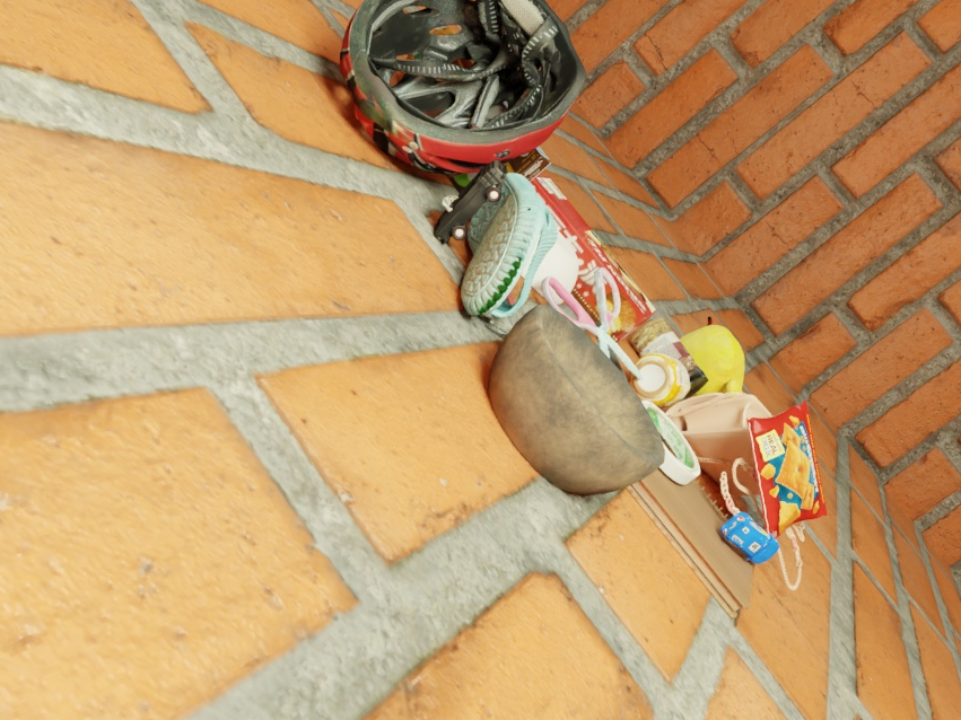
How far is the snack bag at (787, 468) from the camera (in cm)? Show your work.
Edge pixels: (776, 414), (796, 522)
True size ≈ 11.7 cm
Size in pixels = √((796 - 776)² + (522 - 414)²) = 110 px
Focal length ≈ 1040 px
Distance from the camera = focal length · true size / size in pixels = 1040 · 11.7 / 110 = 110.6 cm
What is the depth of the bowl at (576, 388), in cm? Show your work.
Edge pixels: (509, 330), (642, 479)
True size ≈ 16.0 cm
Size in pixels = √((642 - 509)² + (479 - 330)²) = 200 px
Distance from the camera = focal length · true size / size in pixels = 1040 · 16.0 / 200 = 83.2 cm
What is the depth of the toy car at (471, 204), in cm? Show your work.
Edge pixels: (504, 166), (439, 240)
True size ≈ 9.4 cm
Size in pixels = √((504 - 439)² + (240 - 166)²) = 98 px
Distance from the camera = focal length · true size / size in pixels = 1040 · 9.4 / 98 = 99.8 cm
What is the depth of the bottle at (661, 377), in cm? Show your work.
Edge pixels: (633, 382), (690, 382)
True size ≈ 6.9 cm
Size in pixels = 690 - 633 = 57 px
Distance from the camera = focal length · true size / size in pixels = 1040 · 6.9 / 57 = 125.9 cm
